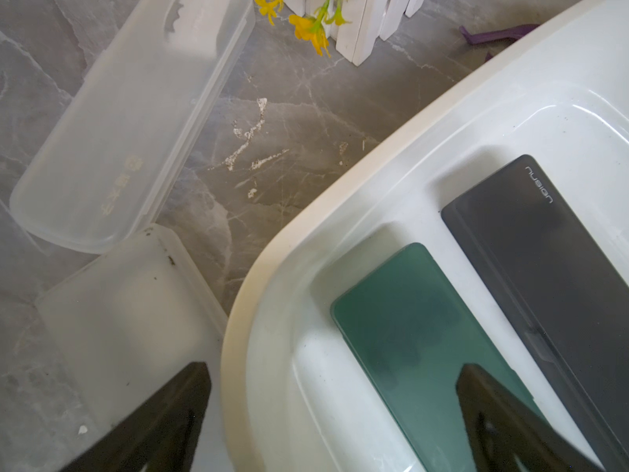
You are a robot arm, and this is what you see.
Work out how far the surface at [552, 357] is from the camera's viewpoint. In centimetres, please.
Roughly 15.3 cm.
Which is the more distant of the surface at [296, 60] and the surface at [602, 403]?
The surface at [296, 60].
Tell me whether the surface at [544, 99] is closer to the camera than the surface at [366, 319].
No.
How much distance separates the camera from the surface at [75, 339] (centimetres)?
Roughly 14.4 cm.
